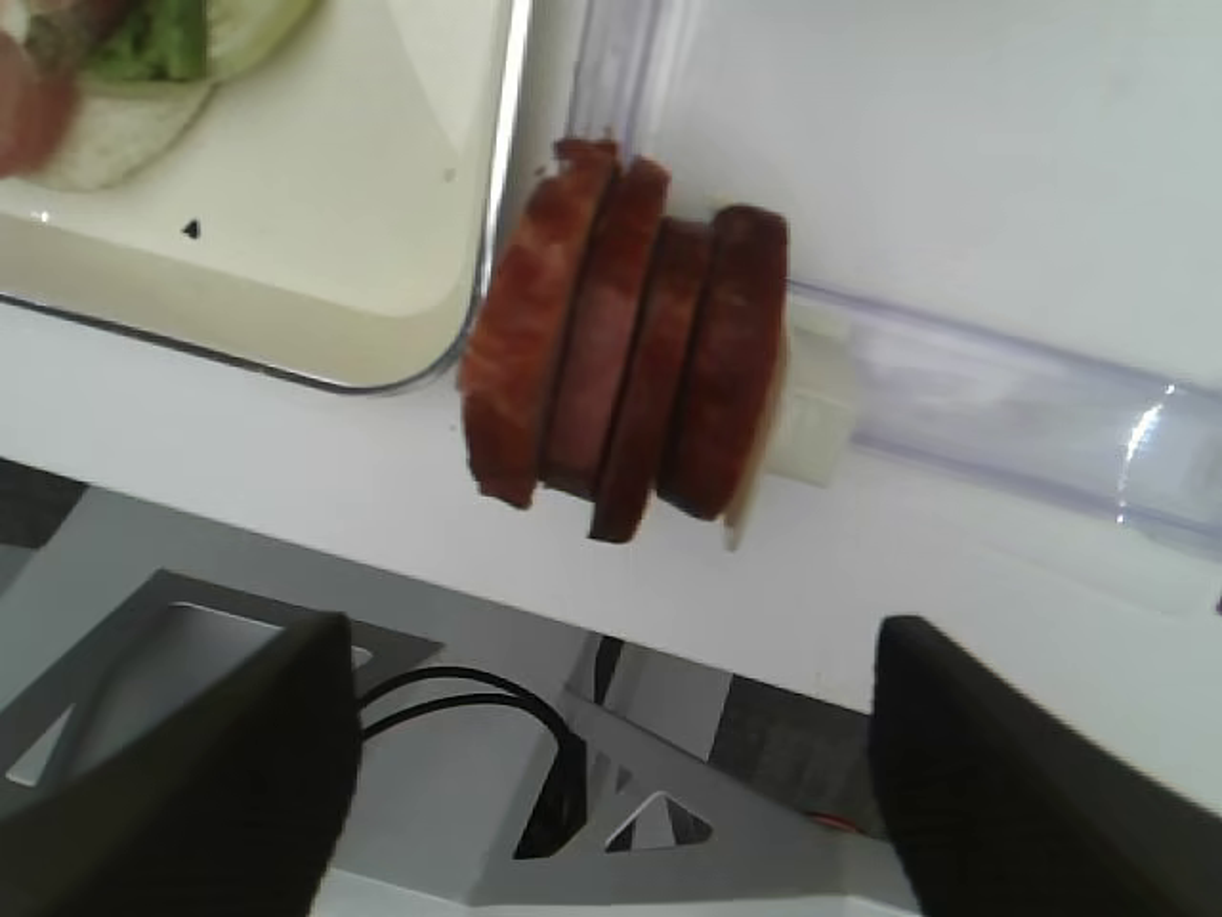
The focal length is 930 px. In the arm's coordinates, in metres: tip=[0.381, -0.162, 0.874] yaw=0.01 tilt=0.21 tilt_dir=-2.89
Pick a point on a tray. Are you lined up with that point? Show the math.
Tray: at (337, 176)
Spot straight below the gripper: (672, 494)
Error right in the image ≈ -0.084 m
Error up in the image ≈ 0.044 m
Image right, in the arm's axes = (cos(yaw), sin(yaw)) = (cos(0.01), sin(0.01)) = (1.000, 0.010)
Image up, in the arm's axes = (-sin(yaw), cos(yaw)) = (-0.010, 1.000)
Move = error right * image right + error up * image up = -0.084 * (1.000, 0.010) + 0.044 * (-0.010, 1.000) = (-0.084, 0.043) m
New position = tip + move = (0.381, -0.162) + (-0.084, 0.043) = (0.297, -0.119) m
Distance to move = sqrt((-0.084)^2 + 0.043^2) = 0.094 m
Lined up (within 0.02 m)? 0.094 >= 0.02, so no
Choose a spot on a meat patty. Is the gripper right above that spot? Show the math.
Meat patty: at (506, 377)
Spot straight below the gripper: (672, 494)
Error right in the image ≈ -0.024 m
Error up in the image ≈ 0.028 m
Image right, in the arm's axes = (cos(yaw), sin(yaw)) = (cos(0.01), sin(0.01)) = (1.000, 0.010)
Image up, in the arm's axes = (-sin(yaw), cos(yaw)) = (-0.010, 1.000)
Move = error right * image right + error up * image up = -0.024 * (1.000, 0.010) + 0.028 * (-0.010, 1.000) = (-0.024, 0.028) m
New position = tip + move = (0.381, -0.162) + (-0.024, 0.028) = (0.357, -0.134) m
Distance to move = sqrt((-0.024)^2 + 0.028^2) = 0.037 m
Lined up (within 0.02 m)? 0.037 >= 0.02, so no
